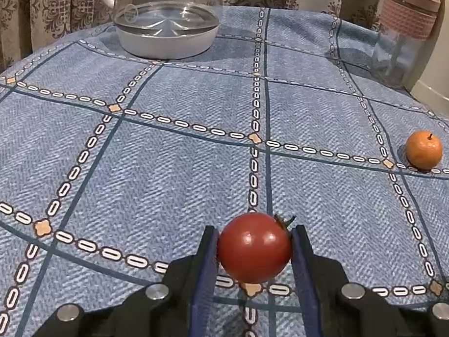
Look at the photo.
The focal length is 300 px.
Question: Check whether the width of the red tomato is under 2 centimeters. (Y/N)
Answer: N

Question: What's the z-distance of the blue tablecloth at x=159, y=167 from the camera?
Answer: around 20.8 centimeters

